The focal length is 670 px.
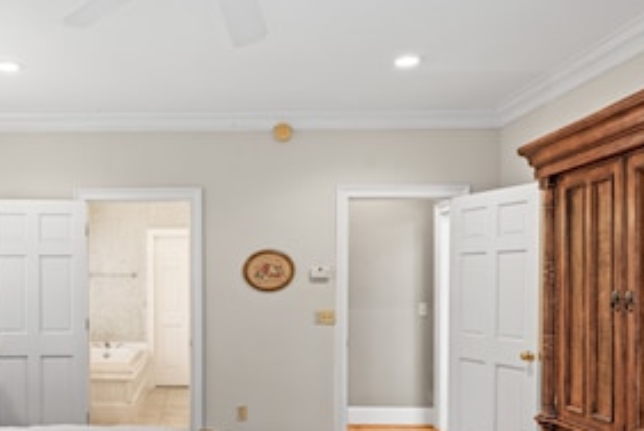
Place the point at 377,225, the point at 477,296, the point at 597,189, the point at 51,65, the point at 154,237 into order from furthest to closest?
the point at 154,237 → the point at 377,225 → the point at 477,296 → the point at 51,65 → the point at 597,189

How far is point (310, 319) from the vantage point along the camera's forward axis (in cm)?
515

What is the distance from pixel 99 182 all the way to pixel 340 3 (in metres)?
2.45

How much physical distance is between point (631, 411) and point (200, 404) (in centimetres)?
301

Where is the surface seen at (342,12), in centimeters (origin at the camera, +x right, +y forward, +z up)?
(6, 350, 96)

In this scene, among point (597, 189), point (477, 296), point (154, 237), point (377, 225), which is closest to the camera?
point (597, 189)

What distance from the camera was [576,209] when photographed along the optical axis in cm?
327

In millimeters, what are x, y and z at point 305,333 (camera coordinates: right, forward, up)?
(-137, 5135, -901)

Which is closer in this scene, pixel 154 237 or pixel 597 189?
pixel 597 189

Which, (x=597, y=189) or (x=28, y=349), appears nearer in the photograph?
(x=597, y=189)

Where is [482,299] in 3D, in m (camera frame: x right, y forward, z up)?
(1.05, 4.94, -0.60)

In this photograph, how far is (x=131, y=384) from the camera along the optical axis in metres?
6.55

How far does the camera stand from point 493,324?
4.83 meters

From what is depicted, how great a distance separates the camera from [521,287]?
183 inches

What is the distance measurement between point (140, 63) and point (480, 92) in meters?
2.36

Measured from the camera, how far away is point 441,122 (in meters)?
5.47

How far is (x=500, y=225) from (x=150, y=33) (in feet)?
8.65

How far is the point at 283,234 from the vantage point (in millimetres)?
5182

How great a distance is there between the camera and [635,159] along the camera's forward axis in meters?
2.89

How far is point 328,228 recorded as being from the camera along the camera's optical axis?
525cm

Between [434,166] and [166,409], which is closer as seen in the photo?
[434,166]

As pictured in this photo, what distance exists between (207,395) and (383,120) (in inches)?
96.2

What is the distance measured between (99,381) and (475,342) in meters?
3.60
